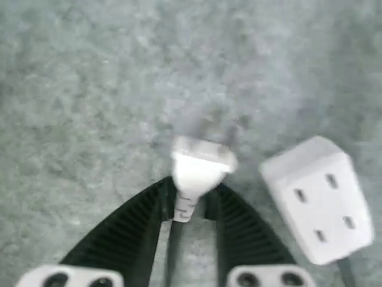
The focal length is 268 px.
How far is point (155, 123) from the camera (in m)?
0.108
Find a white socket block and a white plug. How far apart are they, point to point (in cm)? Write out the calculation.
White socket block: at (319, 200), depth ≈ 10.1 cm
White plug: at (200, 164), depth ≈ 10.3 cm
Offset across the image ≈ 4.6 cm
Depth offset = 10.3 - 10.1 = 0.2 cm
Straight-line distance = √(offset across the image² + depth offset²) = √(4.6² + 0.2²) = 4.6 cm
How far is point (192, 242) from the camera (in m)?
0.133
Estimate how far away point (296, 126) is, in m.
0.110
